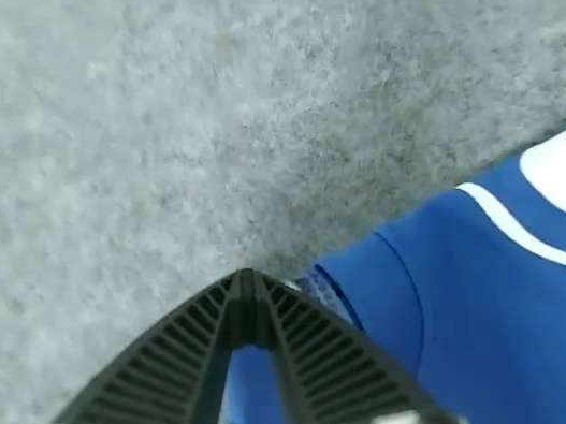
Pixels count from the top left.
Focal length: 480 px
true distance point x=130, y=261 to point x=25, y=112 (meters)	0.08
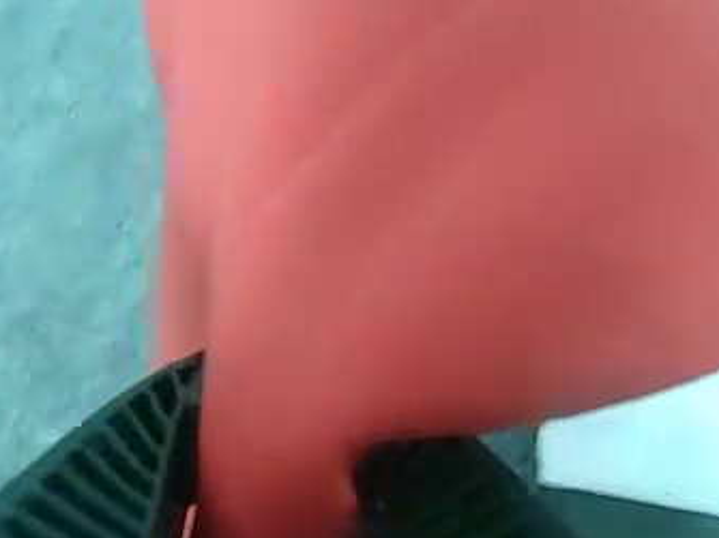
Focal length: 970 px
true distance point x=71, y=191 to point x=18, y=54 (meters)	0.05
